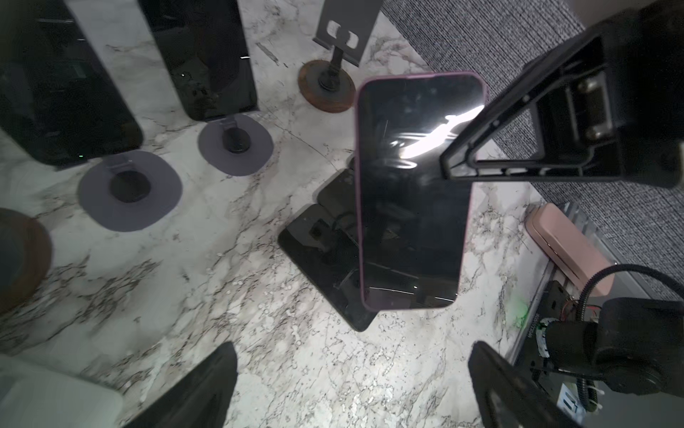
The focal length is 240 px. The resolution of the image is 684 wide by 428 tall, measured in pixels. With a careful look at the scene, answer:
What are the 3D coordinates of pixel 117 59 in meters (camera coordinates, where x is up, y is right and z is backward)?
(0.180, -0.283, -0.288)

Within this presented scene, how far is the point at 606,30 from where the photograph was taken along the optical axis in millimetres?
99

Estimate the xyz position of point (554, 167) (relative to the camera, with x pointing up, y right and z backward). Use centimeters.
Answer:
(2.6, 10.6, -12.5)

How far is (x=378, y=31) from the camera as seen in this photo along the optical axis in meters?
0.476

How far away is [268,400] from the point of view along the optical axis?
0.233 meters

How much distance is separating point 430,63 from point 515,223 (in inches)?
15.16

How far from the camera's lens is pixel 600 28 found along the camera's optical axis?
10.0cm

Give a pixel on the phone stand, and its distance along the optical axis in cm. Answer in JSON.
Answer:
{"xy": [328, 86], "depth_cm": 37.1}

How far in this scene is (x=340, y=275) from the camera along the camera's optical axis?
11.31 inches

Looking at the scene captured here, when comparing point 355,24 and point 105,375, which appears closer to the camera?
point 105,375

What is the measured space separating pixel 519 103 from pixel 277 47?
0.383m

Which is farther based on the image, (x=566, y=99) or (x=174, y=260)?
(x=174, y=260)

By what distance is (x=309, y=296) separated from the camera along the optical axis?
0.277 metres

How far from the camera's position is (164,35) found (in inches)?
7.46

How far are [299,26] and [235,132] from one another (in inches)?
9.32

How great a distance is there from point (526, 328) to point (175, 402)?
17.76 inches

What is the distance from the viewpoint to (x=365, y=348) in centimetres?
27.9

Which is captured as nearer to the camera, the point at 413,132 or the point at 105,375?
the point at 413,132
